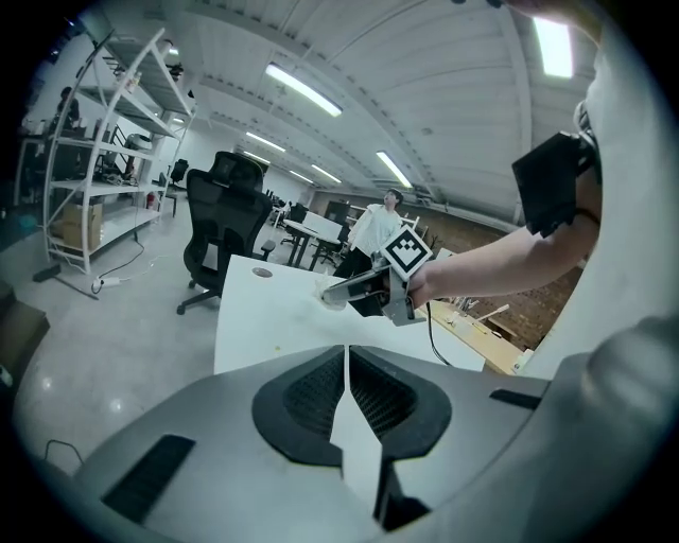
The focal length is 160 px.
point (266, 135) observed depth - 3.80 m
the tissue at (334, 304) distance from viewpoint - 0.28 m
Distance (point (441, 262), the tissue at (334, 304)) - 0.20 m
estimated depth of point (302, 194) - 5.64 m
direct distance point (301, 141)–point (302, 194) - 2.08 m
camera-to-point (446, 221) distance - 3.57 m
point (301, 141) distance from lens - 3.75 m
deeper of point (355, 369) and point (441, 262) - point (441, 262)
